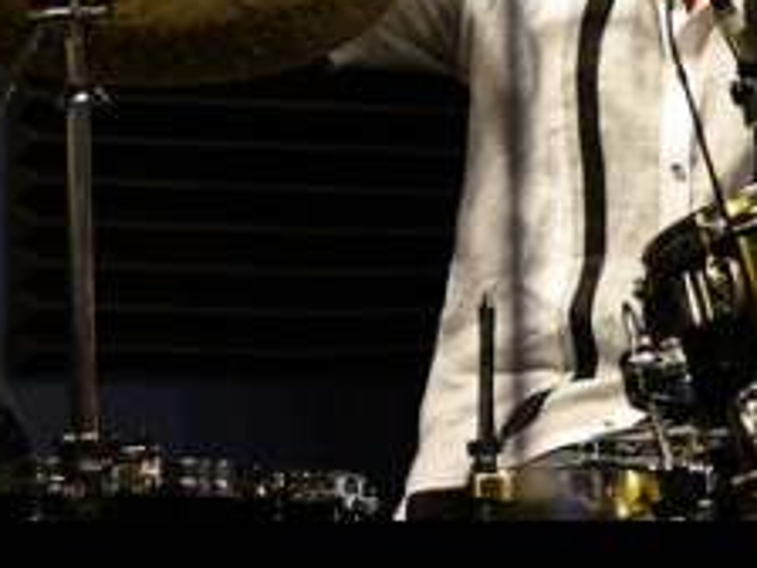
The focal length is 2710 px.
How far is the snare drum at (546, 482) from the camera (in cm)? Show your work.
Edge pixels: (407, 498), (716, 498)
True span ≈ 34.0 cm
Span in pixels = 716 - 407 = 309 px
Distance from the camera = focal length · true span / span in pixels = 2710 · 34.0 / 309 = 298.2 cm
